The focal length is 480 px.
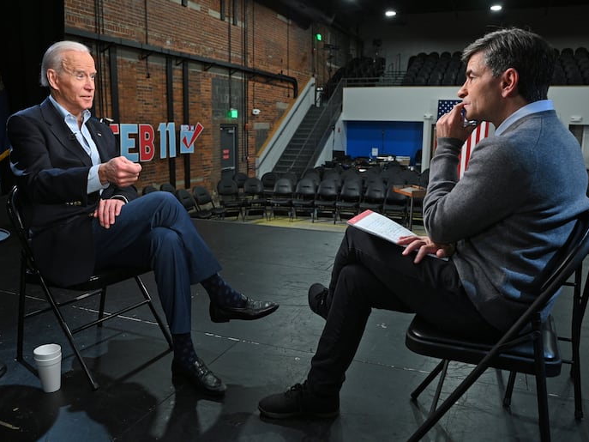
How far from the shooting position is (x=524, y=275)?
1311mm

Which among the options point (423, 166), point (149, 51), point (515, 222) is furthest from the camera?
point (423, 166)

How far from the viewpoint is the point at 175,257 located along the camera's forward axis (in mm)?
1942

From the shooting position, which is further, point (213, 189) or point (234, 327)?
point (213, 189)

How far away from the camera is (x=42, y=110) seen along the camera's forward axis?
2.05 meters

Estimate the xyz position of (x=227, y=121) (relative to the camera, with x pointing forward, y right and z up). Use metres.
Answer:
(11.52, -1.61, 2.38)

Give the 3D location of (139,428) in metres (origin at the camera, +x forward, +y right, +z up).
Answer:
(1.74, -0.56, -0.75)

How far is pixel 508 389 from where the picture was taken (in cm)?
192

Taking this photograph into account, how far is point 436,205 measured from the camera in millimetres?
1396

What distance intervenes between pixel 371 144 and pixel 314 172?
21.8ft

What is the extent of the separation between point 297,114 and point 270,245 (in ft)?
34.9

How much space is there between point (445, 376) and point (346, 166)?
1077 centimetres

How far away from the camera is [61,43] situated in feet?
6.79

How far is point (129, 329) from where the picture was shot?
2.62m

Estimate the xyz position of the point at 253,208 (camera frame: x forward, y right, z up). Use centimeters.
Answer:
(964, -83, 24)

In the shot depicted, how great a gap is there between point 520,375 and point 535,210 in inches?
49.6

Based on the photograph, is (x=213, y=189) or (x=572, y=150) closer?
(x=572, y=150)

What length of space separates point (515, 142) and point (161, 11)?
9312 mm

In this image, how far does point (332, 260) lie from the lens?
4280 millimetres

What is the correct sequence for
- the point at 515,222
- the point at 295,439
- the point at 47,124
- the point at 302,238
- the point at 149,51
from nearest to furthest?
the point at 515,222 → the point at 295,439 → the point at 47,124 → the point at 302,238 → the point at 149,51

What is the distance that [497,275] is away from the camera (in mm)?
1332

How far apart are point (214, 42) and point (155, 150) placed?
3264 mm

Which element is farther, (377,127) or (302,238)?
(377,127)
